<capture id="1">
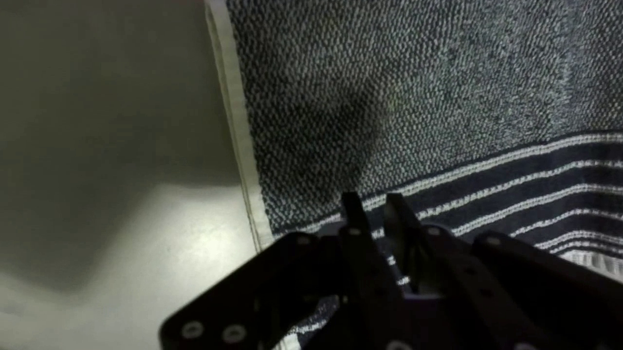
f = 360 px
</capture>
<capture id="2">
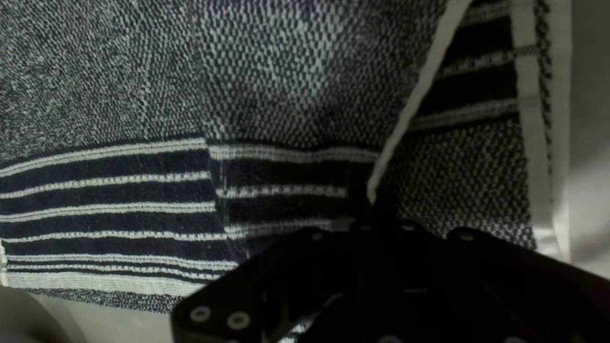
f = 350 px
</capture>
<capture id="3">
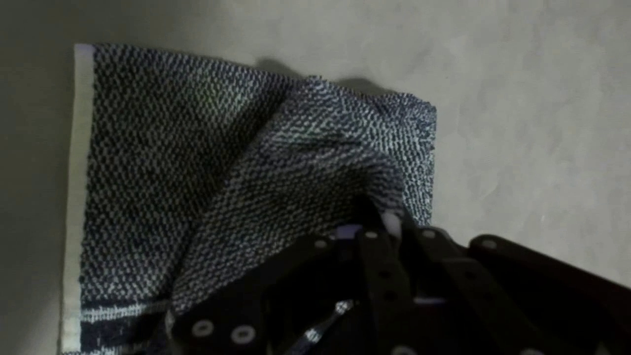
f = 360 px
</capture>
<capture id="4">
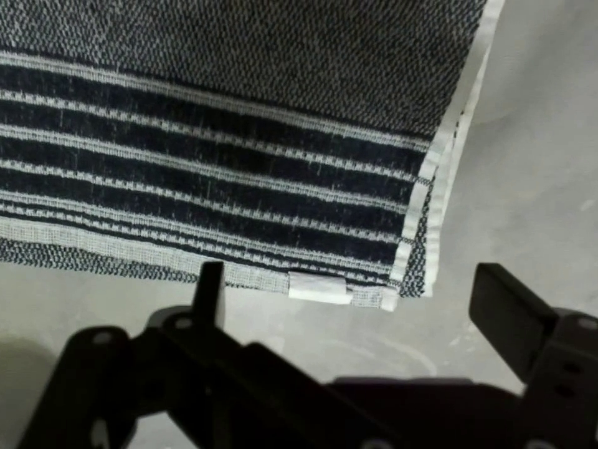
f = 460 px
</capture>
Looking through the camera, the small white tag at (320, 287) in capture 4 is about 30 centimetres away.
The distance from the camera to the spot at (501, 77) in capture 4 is 28 centimetres.
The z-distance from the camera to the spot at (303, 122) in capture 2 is 16 centimetres.
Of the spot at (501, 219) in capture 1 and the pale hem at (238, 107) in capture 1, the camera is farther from the spot at (501, 219) in capture 1.
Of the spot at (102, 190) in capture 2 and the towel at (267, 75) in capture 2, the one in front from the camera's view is the towel at (267, 75) in capture 2.
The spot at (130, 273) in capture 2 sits 26 centimetres from the camera.
